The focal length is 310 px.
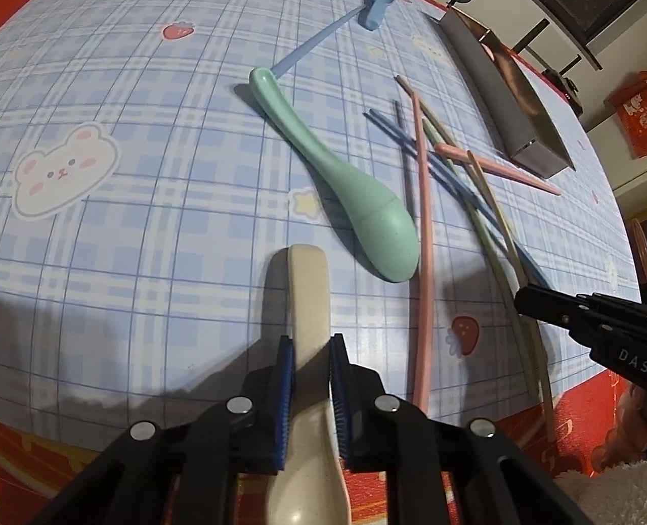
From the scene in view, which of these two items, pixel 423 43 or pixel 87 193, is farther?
pixel 423 43

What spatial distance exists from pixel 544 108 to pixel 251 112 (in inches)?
13.90

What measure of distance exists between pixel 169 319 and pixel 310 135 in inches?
4.74

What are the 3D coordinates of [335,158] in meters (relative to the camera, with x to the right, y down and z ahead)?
(0.007, -0.056, 0.161)

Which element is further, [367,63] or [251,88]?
[367,63]

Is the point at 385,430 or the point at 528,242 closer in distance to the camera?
the point at 385,430

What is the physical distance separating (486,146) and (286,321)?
245mm

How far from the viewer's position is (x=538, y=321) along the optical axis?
0.20 m

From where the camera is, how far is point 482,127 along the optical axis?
25.9cm

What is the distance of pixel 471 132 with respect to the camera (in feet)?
0.81

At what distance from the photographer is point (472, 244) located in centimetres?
19.5

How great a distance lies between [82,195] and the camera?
0.379ft

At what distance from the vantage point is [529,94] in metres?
0.30

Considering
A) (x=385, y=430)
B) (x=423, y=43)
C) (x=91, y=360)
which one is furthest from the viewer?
(x=423, y=43)

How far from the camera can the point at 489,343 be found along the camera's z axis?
0.17 m

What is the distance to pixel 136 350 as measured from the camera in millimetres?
108

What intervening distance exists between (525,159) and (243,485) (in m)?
0.35

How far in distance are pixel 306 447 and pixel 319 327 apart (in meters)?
0.05

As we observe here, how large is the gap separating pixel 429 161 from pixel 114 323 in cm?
21.2

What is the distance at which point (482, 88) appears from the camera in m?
0.28

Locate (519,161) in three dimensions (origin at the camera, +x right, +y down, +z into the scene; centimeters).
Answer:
(20.1, -10.4, 26.1)

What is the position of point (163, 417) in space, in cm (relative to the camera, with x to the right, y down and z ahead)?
(-6.4, 6.3, 10.3)

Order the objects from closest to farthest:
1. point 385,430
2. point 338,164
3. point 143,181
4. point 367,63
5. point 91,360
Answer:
1. point 385,430
2. point 91,360
3. point 143,181
4. point 338,164
5. point 367,63
